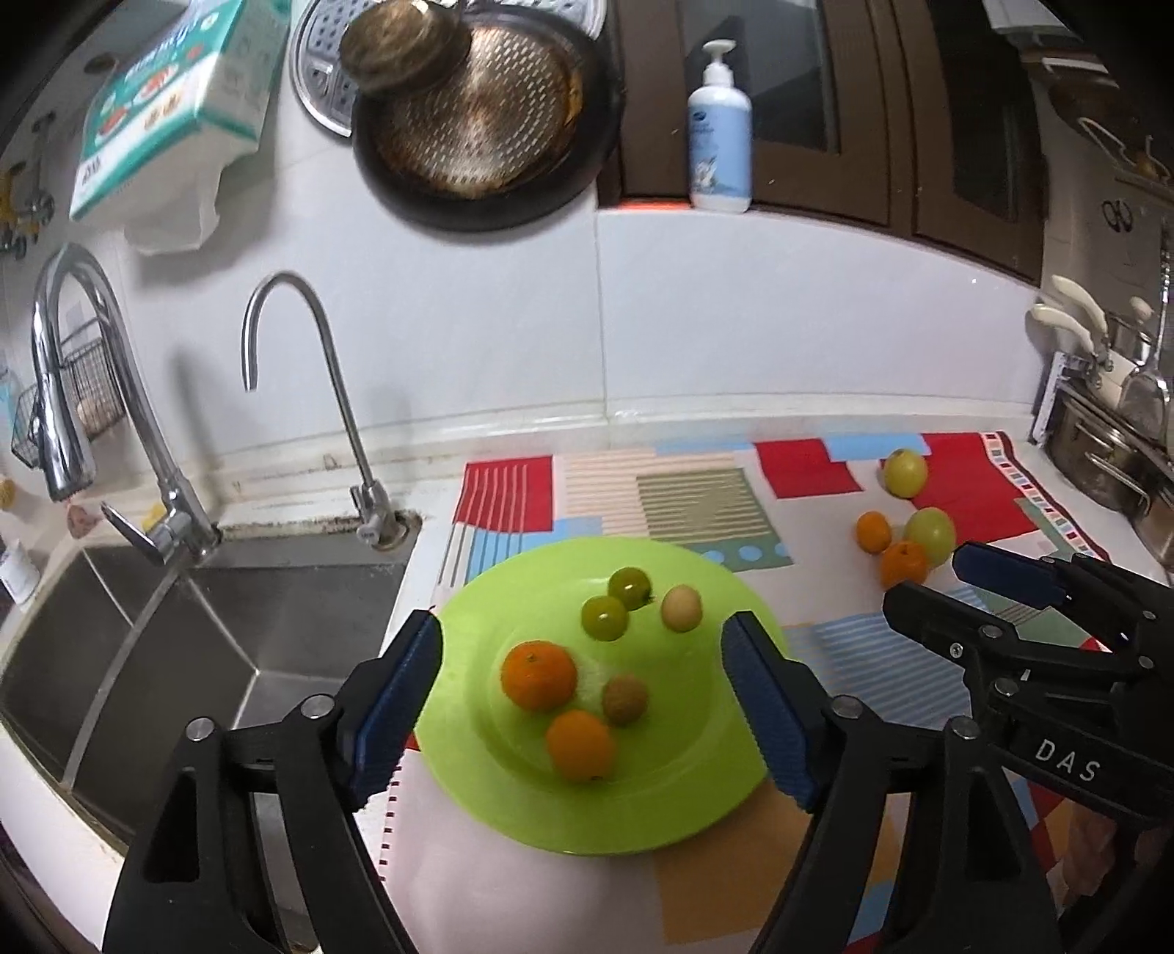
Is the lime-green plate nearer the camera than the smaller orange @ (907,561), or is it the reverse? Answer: Of the two, the lime-green plate and the smaller orange @ (907,561), the one nearest the camera is the lime-green plate.
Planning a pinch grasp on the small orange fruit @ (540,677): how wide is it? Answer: The small orange fruit @ (540,677) has a width of 4.1 centimeters.
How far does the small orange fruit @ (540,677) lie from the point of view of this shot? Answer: The camera's distance to the small orange fruit @ (540,677) comes out to 22.0 centimeters.
